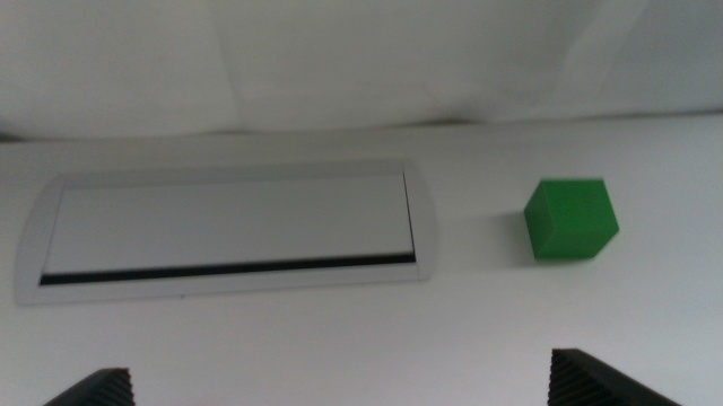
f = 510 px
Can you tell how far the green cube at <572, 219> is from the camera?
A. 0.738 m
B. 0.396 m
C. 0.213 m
B
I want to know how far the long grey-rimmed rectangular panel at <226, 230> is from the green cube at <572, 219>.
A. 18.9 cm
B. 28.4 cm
B
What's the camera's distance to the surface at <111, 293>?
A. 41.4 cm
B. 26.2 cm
A
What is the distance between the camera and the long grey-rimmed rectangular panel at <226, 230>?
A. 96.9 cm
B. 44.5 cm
B
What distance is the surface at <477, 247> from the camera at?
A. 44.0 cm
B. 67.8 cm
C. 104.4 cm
A
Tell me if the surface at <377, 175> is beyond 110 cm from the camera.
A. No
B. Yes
A
